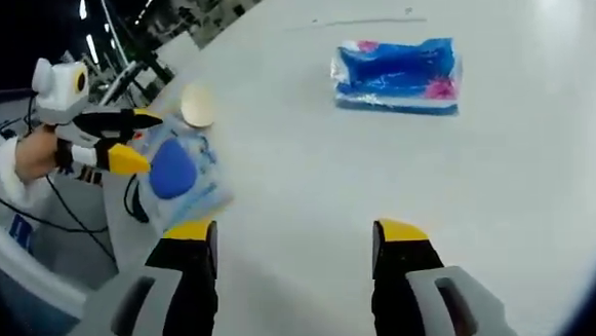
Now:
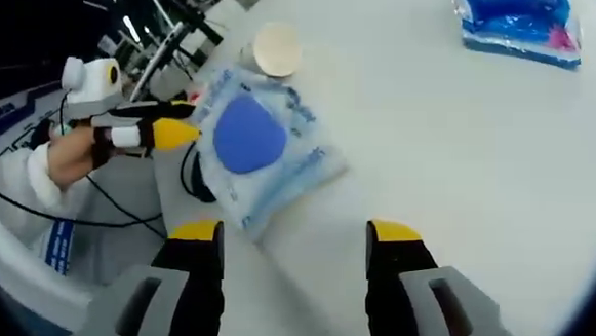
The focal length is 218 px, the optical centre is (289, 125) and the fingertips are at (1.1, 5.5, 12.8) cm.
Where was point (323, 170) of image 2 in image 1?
[216, 199]
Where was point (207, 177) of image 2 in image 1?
[142, 200]
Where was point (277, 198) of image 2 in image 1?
[183, 216]
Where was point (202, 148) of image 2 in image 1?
[141, 177]
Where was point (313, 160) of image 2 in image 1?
[210, 192]
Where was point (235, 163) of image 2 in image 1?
[161, 190]
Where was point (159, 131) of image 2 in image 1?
[113, 157]
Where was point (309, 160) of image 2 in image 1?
[208, 192]
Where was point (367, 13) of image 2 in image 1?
[273, 75]
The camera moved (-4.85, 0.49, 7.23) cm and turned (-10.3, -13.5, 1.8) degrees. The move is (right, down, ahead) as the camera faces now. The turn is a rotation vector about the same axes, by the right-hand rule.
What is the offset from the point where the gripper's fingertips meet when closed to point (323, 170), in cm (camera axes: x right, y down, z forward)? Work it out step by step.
In image 1: (216, 199)
Lens distortion: too large to triangulate
Depth by eye ≈ 15.3 cm
Right of the camera = (x − centre x) × depth ÷ focal length = (323 − 289) × 15.3 ÷ 218 = 2.4 cm
Down from the camera = (y − centre y) × depth ÷ focal length = (170 − 125) × 15.3 ÷ 218 = 3.2 cm
From the fingertips = (right, down, depth) − fingertips = (2.4, 3.2, 15.3) − (1.1, 5.5, 12.8) = (1.3, -2.3, 2.5) cm
Between the fingers? no
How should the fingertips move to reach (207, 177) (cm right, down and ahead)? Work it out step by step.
In image 1: (142, 200)
Lens distortion: too large to triangulate
Depth by eye ≈ 21.2 cm
Right of the camera ≈ -8.6 cm
Down from the camera ≈ 5.4 cm
From the fingertips = (right, down, depth) − fingertips = (-8.6, 5.4, 21.2) − (1.1, 5.5, 12.8) = (-9.7, -0.1, 8.4) cm
Between the fingers? no
